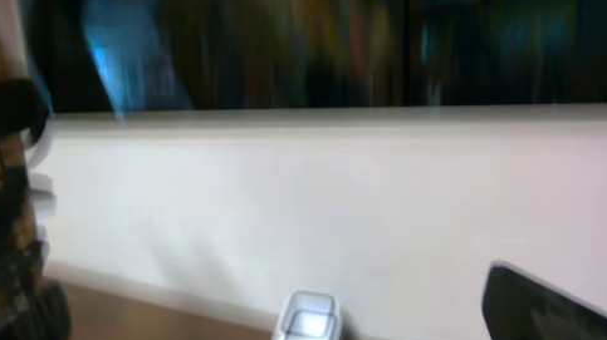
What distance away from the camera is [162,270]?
0.864m

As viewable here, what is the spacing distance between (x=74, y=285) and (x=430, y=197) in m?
0.888

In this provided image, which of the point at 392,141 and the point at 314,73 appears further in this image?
the point at 314,73

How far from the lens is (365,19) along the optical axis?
2.289 ft

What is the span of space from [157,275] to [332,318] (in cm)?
42.2

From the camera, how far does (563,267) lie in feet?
1.925

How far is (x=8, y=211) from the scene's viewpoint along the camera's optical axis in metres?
0.351

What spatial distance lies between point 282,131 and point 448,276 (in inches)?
13.77

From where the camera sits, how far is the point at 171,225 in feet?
2.742

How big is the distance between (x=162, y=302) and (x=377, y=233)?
0.513 m

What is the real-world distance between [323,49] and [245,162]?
0.811 feet

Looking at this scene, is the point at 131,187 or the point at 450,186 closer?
the point at 450,186

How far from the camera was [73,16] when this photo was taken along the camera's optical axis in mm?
941

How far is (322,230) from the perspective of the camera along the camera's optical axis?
2.324 feet

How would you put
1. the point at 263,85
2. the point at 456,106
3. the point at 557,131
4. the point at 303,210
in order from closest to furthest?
1. the point at 557,131
2. the point at 456,106
3. the point at 303,210
4. the point at 263,85

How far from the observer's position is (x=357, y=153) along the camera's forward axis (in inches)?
26.13

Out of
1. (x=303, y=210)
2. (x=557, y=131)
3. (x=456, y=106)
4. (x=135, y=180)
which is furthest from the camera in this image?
(x=135, y=180)

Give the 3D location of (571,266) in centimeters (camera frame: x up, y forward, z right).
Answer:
(-13.0, 58.4, 35.8)

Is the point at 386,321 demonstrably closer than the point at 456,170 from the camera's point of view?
No

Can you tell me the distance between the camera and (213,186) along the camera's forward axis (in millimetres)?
780

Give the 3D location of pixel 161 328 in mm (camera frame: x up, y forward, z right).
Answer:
(-315, 794, -283)

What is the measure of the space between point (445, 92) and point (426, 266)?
0.906 feet

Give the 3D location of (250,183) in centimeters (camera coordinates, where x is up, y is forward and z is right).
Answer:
(-2.5, 74.7, -9.8)
